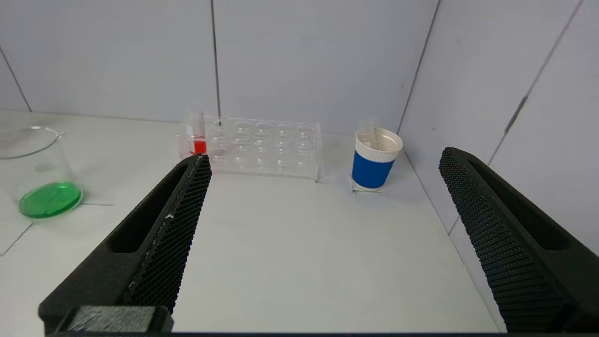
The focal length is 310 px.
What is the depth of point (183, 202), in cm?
9.8
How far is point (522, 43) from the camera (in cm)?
34.3
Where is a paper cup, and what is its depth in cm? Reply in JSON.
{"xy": [373, 160], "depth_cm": 48.4}
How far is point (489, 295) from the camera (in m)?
0.368
